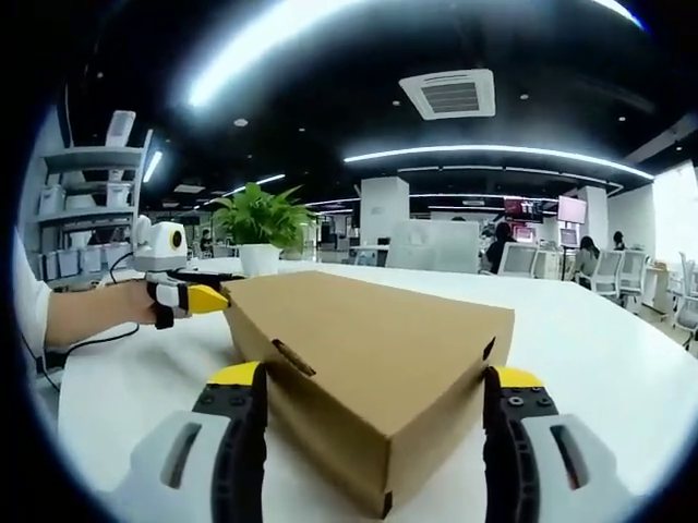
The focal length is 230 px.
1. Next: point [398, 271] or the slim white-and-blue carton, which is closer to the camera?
Slim white-and-blue carton not found
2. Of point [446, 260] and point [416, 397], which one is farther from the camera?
Point [446, 260]
